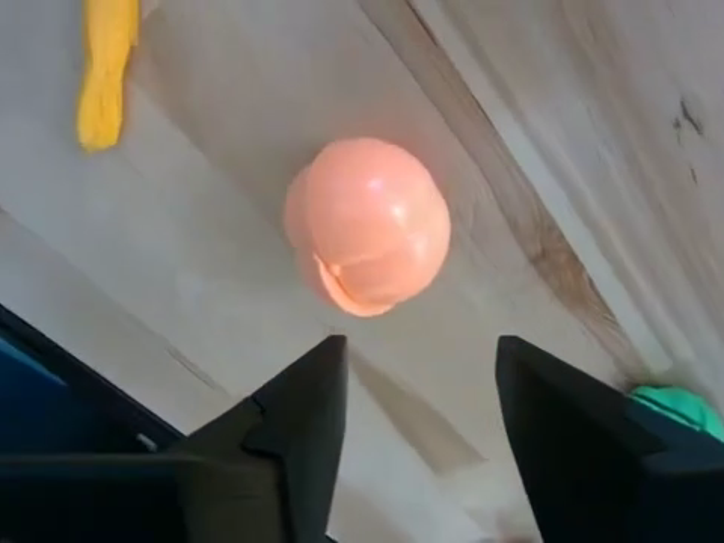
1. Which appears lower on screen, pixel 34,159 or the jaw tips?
the jaw tips
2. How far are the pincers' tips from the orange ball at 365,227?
about 4.8 centimetres
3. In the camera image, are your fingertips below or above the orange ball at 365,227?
below
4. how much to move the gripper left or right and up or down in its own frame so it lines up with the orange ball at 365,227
1.6 centimetres to the left / 2.1 centimetres up
